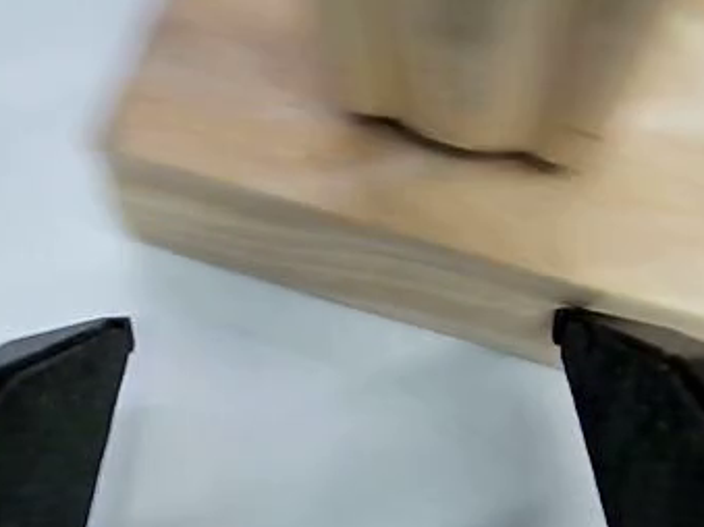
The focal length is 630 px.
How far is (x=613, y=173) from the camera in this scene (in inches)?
3.97

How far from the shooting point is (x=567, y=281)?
95 millimetres

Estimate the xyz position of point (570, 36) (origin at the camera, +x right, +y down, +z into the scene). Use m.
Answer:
(0.026, -0.028, 0.076)

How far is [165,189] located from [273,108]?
0.023 metres

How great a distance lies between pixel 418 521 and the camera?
109mm

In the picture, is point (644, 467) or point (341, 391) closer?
point (644, 467)

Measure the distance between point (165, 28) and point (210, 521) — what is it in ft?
0.282

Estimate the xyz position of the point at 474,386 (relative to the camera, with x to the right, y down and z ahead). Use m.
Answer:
(0.023, 0.023, 0.118)

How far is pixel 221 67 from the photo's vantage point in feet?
0.352

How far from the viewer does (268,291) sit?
12.7 cm

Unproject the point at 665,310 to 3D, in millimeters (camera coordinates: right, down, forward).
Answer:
(47, 7, 94)

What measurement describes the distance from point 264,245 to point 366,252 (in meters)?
0.021

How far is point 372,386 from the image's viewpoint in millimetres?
119

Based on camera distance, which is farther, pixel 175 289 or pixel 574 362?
pixel 175 289

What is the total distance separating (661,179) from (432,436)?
59 millimetres

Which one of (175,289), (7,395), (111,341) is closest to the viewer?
(7,395)

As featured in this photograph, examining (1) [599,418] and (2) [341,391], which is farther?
(2) [341,391]

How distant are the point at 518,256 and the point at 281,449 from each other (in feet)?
0.180

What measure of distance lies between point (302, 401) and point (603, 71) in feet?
0.248

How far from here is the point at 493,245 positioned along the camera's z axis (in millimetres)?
96

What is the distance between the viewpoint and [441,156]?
0.101m

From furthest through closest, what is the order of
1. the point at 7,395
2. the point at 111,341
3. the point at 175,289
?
1. the point at 175,289
2. the point at 111,341
3. the point at 7,395

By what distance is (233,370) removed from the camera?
120mm
